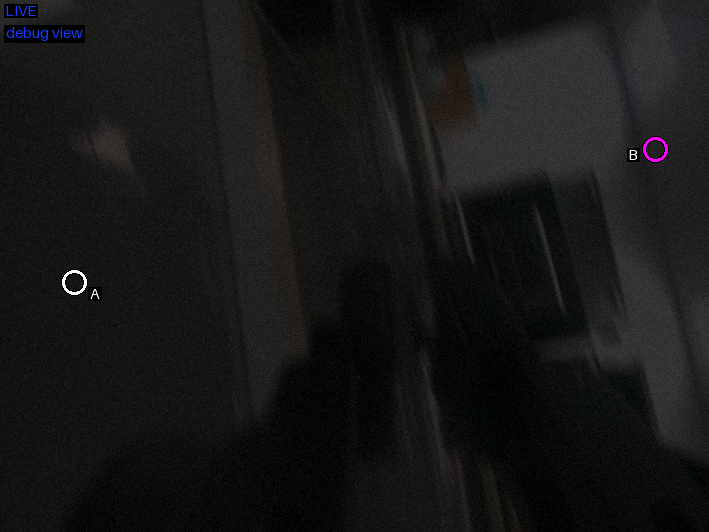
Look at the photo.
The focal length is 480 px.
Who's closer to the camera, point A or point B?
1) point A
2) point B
1
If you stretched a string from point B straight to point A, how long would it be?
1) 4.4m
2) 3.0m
1
